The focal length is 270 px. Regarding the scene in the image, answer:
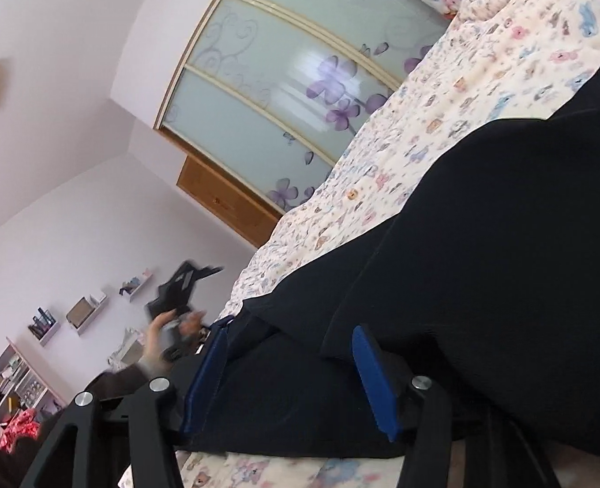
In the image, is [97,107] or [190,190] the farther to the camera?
[190,190]

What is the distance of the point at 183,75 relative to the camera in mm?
2112

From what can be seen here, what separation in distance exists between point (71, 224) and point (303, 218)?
9.334 ft

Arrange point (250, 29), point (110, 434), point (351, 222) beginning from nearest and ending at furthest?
point (110, 434), point (351, 222), point (250, 29)

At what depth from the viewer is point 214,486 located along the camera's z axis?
17.4cm

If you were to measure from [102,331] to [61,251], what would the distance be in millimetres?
1017

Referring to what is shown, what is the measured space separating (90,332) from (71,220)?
4.484 feet

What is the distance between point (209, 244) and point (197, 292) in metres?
0.757

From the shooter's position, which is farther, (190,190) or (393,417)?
(190,190)

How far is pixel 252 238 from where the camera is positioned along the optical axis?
367.0 cm

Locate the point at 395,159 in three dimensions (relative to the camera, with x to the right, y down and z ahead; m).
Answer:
(0.155, -0.139, 0.409)

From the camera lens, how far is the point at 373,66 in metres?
1.694

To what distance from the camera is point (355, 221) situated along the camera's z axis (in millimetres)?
417

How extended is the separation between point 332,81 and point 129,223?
2.678 meters

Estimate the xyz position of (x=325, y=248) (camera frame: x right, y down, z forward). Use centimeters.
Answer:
(4.6, 0.8, 49.0)

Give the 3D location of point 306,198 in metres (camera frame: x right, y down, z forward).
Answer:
(0.061, -0.420, 2.523)

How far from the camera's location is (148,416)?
0.058 metres

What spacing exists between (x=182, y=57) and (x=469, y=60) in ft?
8.389

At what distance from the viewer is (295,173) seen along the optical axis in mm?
2406

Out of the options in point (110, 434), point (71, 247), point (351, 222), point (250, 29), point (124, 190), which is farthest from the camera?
point (124, 190)

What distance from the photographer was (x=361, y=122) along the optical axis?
77.78 inches

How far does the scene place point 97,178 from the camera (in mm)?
2814

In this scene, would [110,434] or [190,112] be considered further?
[190,112]
